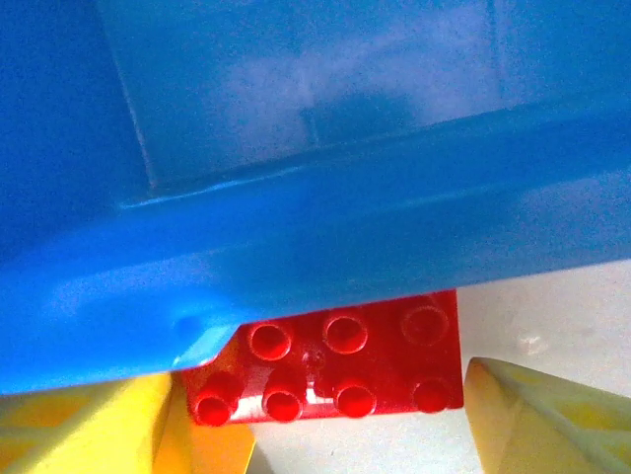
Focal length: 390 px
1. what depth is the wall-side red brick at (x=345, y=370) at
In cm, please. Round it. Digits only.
8
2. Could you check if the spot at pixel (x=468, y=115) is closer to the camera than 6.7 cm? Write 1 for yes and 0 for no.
0
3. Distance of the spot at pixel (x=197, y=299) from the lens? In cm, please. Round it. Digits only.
4
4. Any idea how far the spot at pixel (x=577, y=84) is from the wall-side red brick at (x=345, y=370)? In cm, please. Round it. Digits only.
8
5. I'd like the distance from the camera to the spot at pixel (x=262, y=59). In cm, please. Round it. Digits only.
9
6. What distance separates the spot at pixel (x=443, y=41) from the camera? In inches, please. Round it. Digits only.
3
